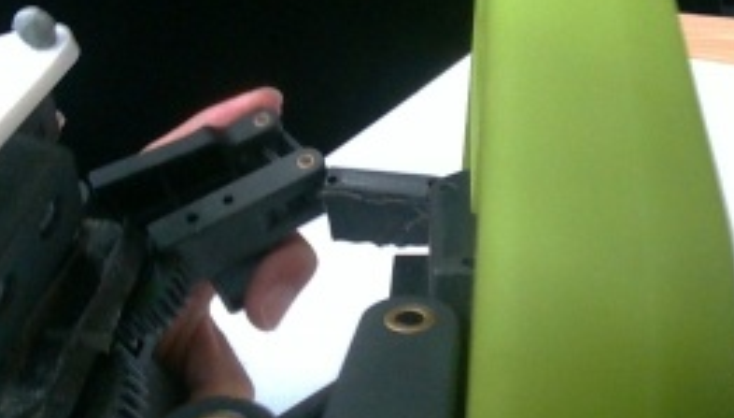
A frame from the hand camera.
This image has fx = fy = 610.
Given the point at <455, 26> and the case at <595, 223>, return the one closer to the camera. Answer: The case at <595, 223>
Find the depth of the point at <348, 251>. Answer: 45.1 centimeters
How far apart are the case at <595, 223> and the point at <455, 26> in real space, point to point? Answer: 138.7 centimeters
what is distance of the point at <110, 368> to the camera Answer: 15.2 centimeters
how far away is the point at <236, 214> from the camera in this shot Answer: 16.7 centimeters
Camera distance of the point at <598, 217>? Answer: 4.8 centimeters
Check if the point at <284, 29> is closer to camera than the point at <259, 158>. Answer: Nope
